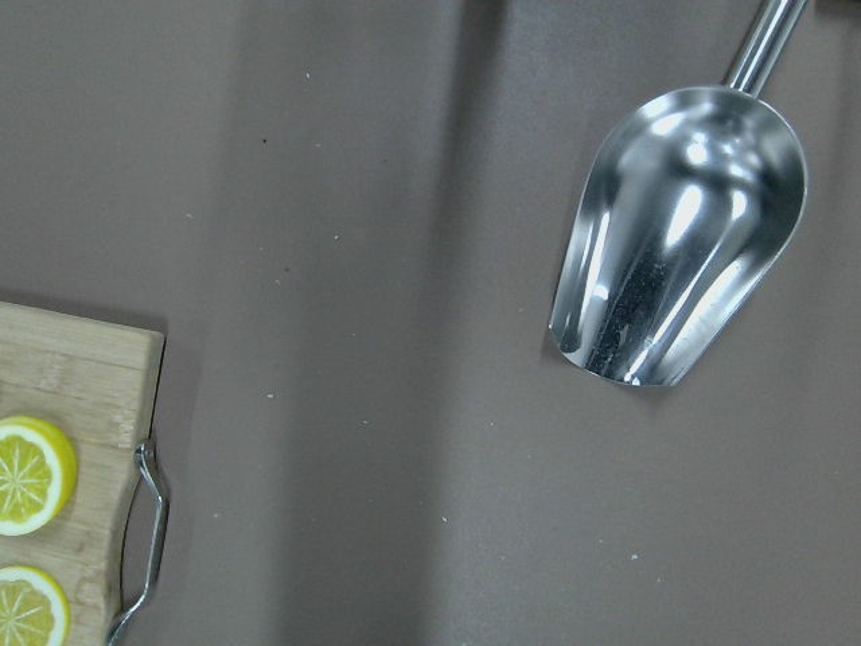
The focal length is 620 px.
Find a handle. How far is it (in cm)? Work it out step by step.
Position in the image: (748, 73)
Opposite edges: (748, 34), (780, 50)
Size in the image = sqrt((780 - 748)^2 + (50 - 34)^2) = 36 px
Physical size ≈ 1.8 cm
Distance = focal length * physical size / size in the image = 620 * 1.8 / 36 = 31.0 cm
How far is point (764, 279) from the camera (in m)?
0.33
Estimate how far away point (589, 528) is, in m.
0.33
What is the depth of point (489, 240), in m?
0.34
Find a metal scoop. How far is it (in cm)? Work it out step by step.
Position in the image: (692, 202)
Opposite edges: (615, 128), (782, 249)
Size in the image = sqrt((782 - 615)^2 + (249 - 128)^2) = 206 px
Physical size ≈ 9.9 cm
Distance = focal length * physical size / size in the image = 620 * 9.9 / 206 = 29.8 cm
